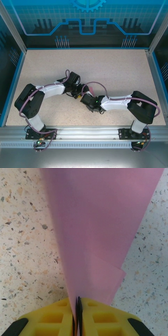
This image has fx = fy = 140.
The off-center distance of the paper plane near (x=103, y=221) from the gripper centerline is 1.9 cm to the right.
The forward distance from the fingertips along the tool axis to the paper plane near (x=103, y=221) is 3.5 cm.
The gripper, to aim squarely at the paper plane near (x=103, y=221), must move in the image up.
